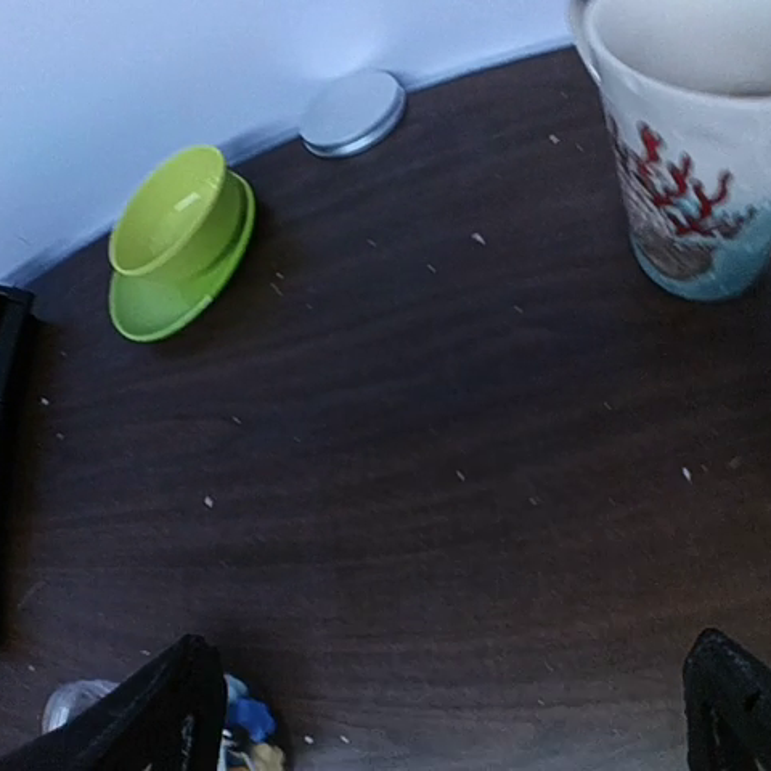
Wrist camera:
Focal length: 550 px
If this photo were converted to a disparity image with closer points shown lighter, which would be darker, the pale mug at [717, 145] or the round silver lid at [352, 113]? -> the round silver lid
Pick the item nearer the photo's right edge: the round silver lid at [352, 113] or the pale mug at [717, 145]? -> the pale mug
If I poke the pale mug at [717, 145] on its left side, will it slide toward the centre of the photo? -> no
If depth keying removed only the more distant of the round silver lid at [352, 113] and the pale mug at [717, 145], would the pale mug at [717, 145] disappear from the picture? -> no
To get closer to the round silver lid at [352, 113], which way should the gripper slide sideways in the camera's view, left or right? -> left
